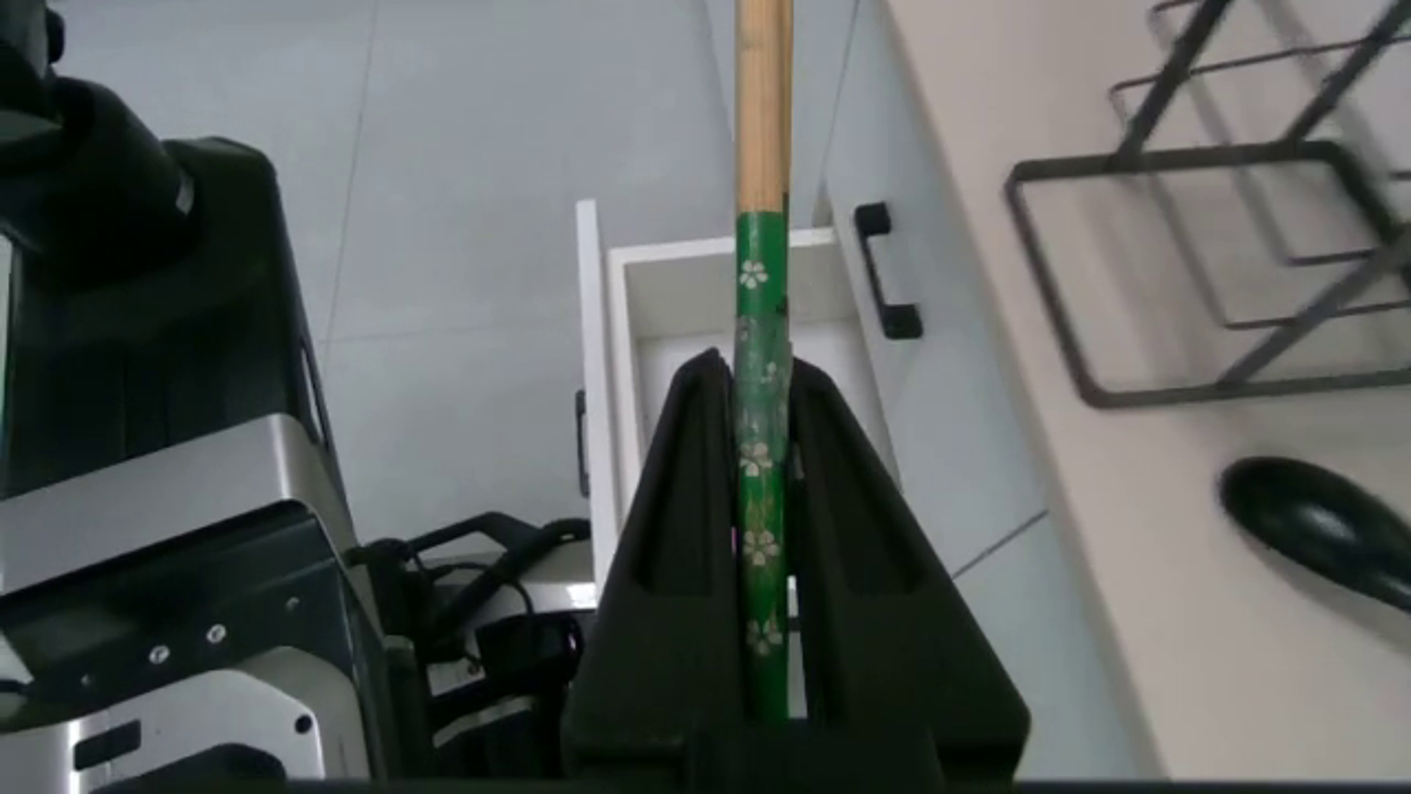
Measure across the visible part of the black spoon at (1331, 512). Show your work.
Real span ≈ 3.2 cm
Edges: (1303, 566), (1349, 480)
Span in the image = sqrt((1349 - 1303)^2 + (566 - 480)^2) = 98 px
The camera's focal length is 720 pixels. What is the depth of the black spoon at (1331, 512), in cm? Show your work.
Distance from the camera = focal length * real span / span in the image = 720 * 3.2 / 98 = 23.5 cm
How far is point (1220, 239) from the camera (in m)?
0.301
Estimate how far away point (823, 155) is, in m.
0.684
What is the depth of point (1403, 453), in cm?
26.3
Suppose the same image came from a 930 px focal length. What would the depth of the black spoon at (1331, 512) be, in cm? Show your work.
Distance from the camera = focal length * real span / span in the image = 930 * 3.2 / 98 = 30.4 cm
